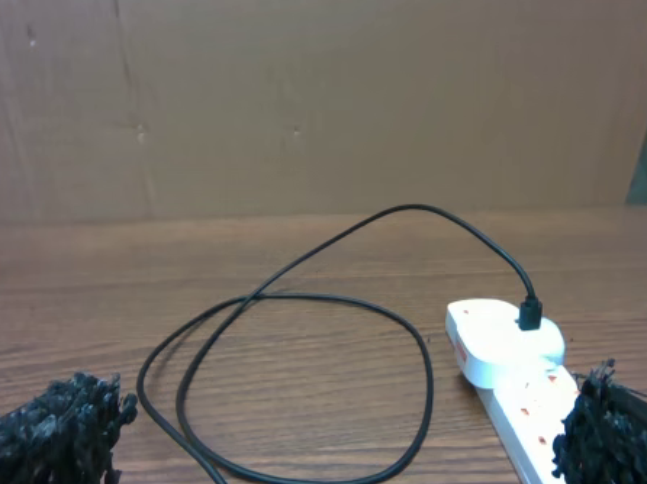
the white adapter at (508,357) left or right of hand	Right
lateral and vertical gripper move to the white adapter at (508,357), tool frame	Right: 103 mm, down: 132 mm
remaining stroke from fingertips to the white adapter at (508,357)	173 mm
